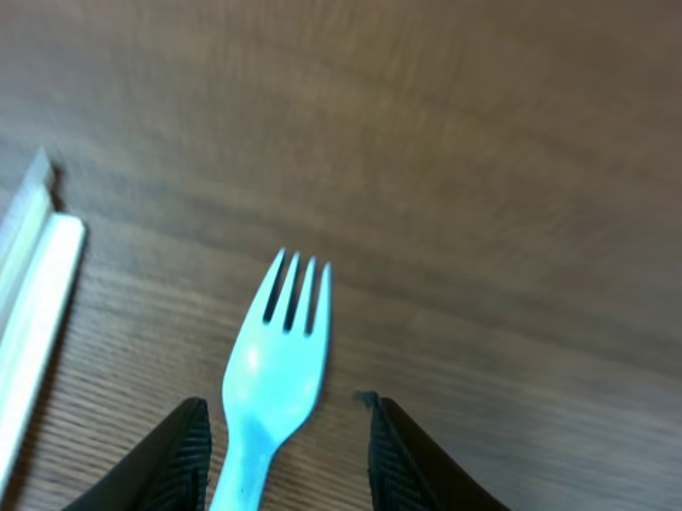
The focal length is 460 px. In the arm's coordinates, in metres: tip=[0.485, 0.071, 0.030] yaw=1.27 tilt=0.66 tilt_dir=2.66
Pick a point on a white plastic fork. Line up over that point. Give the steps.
White plastic fork: at (274, 368)
Where the gripper would land: (271, 398)
Gap right in the picture ≈ 0.000 m
Gap up in the picture ≈ 0.009 m
Picture right, in the arm's axes = (cos(yaw), sin(yaw)) = (cos(1.27), sin(1.27)) = (0.296, 0.955)
Picture up, in the arm's axes = (-sin(yaw), cos(yaw)) = (-0.955, 0.296)
Move = gap right · picture right + gap up · picture up = 0.000 · (0.296, 0.955) + 0.009 · (-0.955, 0.296) = (-0.009, 0.003) m
Goal = tip + move = (0.485, 0.071) + (-0.009, 0.003) = (0.476, 0.074) m
Length of the move = √((-0.009)² + 0.003²) = 0.009 m
Lined up to begin with (within 0.02 m)? 0.009 < 0.02, so yes
